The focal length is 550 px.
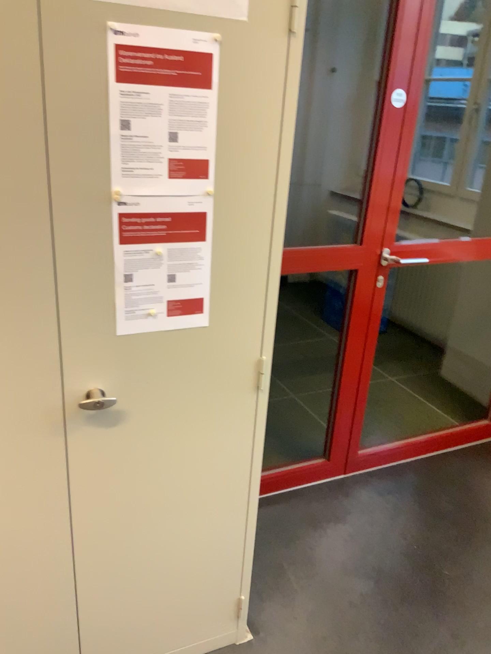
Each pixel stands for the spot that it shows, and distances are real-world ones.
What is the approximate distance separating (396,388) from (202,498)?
226 cm

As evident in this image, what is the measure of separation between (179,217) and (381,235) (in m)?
1.18

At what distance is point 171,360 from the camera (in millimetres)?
1256

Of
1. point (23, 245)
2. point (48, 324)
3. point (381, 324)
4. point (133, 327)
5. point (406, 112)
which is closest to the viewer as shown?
point (23, 245)

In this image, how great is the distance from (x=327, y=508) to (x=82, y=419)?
4.73 ft

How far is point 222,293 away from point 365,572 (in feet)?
4.44

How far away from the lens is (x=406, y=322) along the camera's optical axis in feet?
14.2

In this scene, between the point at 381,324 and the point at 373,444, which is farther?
the point at 381,324

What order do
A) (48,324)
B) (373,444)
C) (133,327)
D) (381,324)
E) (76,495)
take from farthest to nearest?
(381,324), (373,444), (76,495), (133,327), (48,324)

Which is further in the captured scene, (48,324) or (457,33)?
(457,33)

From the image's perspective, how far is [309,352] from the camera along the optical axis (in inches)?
151

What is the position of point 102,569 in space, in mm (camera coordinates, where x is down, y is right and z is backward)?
(639, -363, -1400)

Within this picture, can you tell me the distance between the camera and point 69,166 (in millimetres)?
1012

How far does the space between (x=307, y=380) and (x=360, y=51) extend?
295 centimetres

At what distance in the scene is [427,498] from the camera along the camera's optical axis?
96.3 inches

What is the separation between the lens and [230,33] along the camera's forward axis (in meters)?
1.03

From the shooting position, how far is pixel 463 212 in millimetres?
3727

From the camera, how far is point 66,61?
0.95m

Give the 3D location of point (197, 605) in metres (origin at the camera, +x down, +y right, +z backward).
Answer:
(0.83, -0.14, -1.59)

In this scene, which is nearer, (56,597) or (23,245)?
(23,245)

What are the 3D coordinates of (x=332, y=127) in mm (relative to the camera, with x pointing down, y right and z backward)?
(-1687, 771, -4809)

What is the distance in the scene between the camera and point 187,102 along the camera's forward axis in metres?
1.05

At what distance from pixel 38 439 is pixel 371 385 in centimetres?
257
